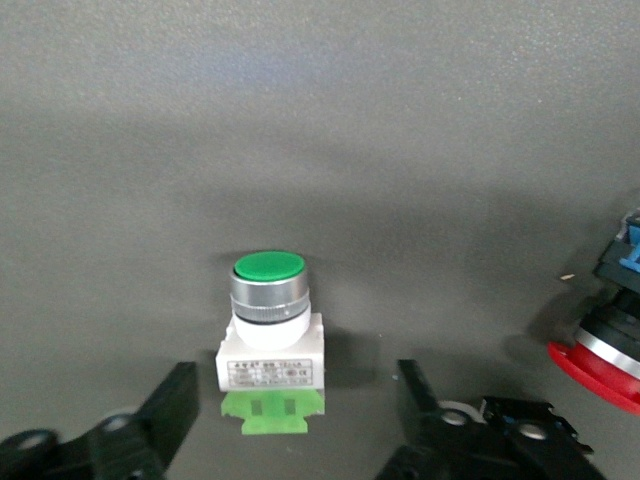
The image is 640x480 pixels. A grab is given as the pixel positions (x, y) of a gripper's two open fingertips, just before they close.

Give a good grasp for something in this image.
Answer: [[198, 328], [350, 326]]

